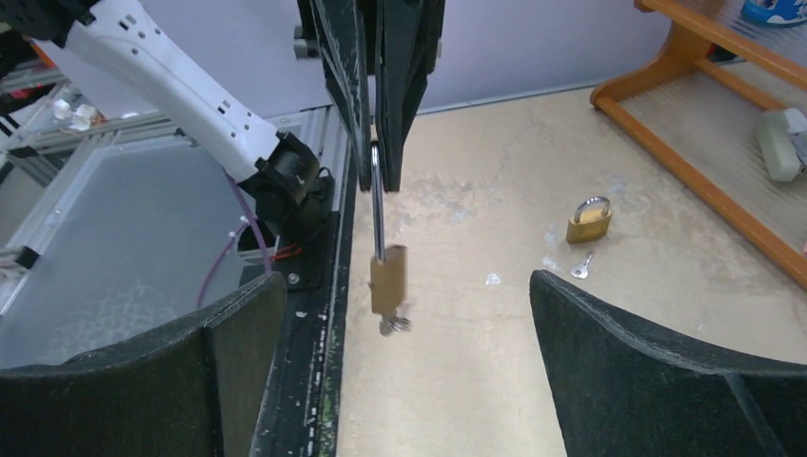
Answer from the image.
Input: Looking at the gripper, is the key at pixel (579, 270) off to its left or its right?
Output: That's right.
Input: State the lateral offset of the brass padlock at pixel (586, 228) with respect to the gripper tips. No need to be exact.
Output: Close to 20 centimetres to the right.
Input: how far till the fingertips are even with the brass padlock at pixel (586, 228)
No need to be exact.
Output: Approximately 22 centimetres.
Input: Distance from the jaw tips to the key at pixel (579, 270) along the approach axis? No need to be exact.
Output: Around 18 centimetres forward.
